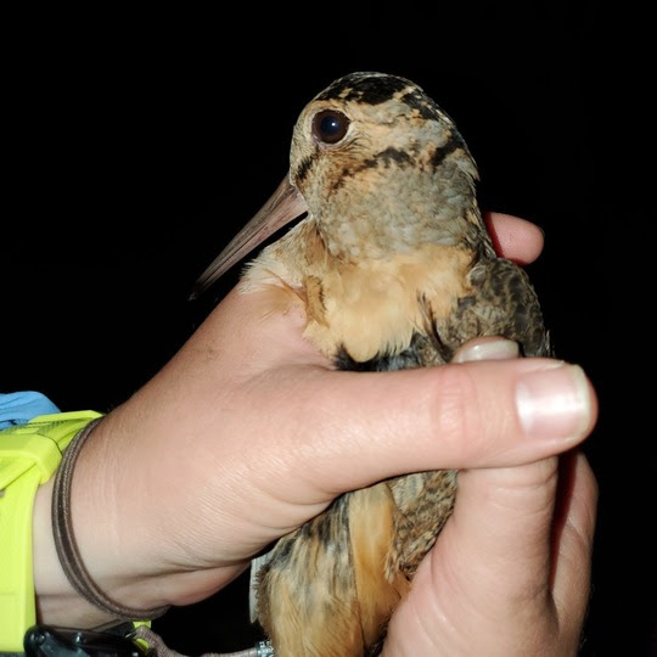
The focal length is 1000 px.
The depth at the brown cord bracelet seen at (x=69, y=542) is 9.7 in.
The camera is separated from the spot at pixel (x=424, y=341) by 9.7 in.
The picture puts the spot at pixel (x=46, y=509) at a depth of 9.9 in.
